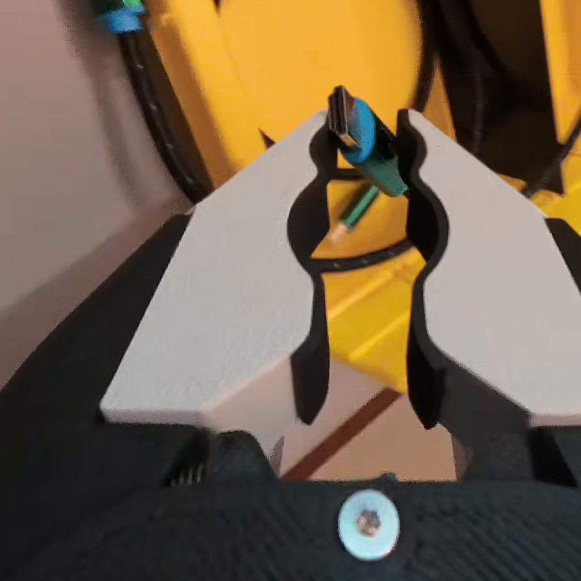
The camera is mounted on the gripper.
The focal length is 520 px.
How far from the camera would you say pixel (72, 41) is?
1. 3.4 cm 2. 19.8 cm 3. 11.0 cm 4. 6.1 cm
2. 19.8 cm

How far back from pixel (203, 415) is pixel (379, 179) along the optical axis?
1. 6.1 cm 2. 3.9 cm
1. 6.1 cm

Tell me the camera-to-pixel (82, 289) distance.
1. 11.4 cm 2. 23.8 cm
2. 23.8 cm

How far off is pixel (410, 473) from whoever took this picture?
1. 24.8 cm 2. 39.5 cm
2. 39.5 cm

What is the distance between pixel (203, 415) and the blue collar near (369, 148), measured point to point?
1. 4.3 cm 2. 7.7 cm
2. 7.7 cm

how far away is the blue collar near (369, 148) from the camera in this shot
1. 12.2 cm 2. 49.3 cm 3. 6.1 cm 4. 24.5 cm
1. 12.2 cm

